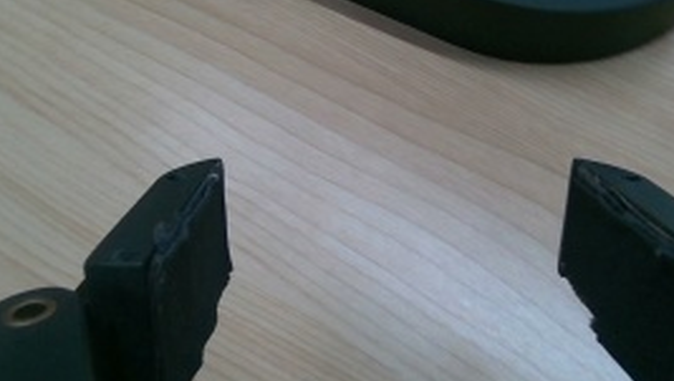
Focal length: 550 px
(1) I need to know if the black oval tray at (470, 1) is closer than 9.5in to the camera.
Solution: Yes
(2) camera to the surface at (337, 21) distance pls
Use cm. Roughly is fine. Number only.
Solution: 22
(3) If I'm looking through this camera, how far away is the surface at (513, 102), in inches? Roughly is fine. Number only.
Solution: 8
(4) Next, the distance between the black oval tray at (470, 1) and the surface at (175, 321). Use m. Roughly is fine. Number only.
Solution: 0.16
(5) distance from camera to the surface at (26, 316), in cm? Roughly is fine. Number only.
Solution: 7
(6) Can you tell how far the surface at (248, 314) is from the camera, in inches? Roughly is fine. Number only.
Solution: 7
